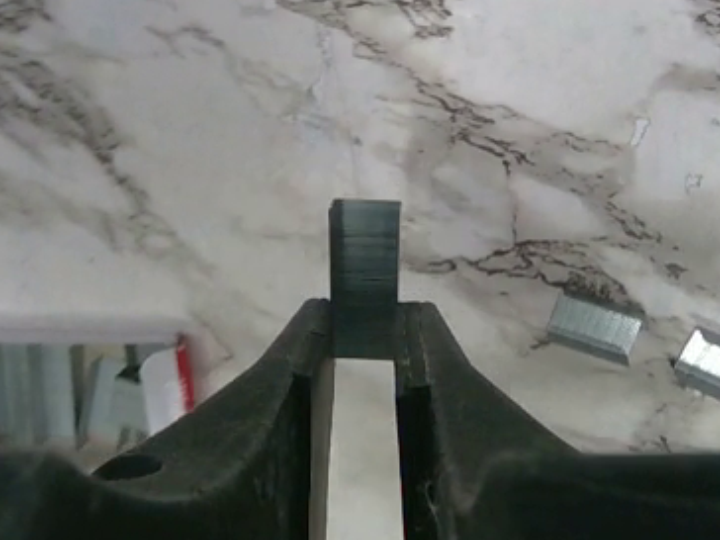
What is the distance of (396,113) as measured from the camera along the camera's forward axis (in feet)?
0.596

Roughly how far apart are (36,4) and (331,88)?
0.251 ft

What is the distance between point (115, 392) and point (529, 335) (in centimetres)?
11.7

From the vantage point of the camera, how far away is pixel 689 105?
16.7cm

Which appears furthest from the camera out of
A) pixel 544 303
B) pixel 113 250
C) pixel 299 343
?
pixel 113 250

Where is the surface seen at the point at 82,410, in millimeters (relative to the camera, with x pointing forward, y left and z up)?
(230, 79, -40)

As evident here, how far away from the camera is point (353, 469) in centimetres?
22.0

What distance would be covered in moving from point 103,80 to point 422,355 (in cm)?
12.5

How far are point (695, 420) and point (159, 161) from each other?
0.492 feet

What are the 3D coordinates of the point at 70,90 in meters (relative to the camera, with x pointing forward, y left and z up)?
(0.197, 0.073, 0.046)

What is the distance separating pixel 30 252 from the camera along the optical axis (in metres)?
0.217

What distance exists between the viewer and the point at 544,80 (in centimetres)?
17.2

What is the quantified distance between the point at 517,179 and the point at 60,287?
128 millimetres

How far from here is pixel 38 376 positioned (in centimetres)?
22.6

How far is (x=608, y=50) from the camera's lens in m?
0.166

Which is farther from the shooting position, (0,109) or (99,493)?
(0,109)

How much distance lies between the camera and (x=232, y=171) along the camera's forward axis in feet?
0.643

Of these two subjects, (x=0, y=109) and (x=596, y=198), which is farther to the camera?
(x=0, y=109)

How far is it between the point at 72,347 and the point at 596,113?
153mm

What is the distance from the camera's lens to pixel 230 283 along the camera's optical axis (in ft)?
0.681

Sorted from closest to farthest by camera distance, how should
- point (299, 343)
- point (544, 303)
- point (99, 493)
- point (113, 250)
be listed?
point (99, 493), point (299, 343), point (544, 303), point (113, 250)

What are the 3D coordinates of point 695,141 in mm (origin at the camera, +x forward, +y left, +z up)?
(169, -75, 29)

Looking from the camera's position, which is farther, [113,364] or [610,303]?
[113,364]
